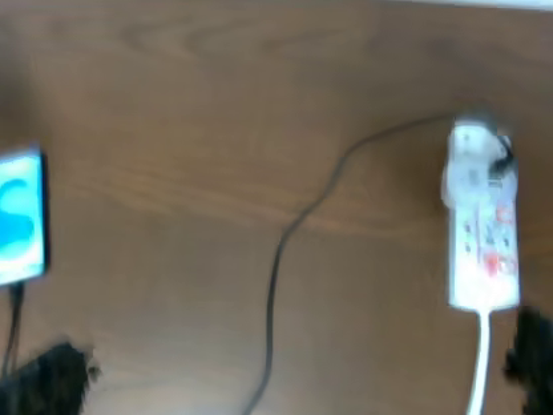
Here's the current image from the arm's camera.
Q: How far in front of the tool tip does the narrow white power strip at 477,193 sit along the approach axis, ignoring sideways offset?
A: 32.4 centimeters
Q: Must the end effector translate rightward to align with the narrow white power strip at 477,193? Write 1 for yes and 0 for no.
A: 1
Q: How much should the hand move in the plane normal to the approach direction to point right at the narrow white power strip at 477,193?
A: 19.4 centimeters to the right, 9.8 centimeters down
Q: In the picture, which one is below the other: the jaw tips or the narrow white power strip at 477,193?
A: the jaw tips
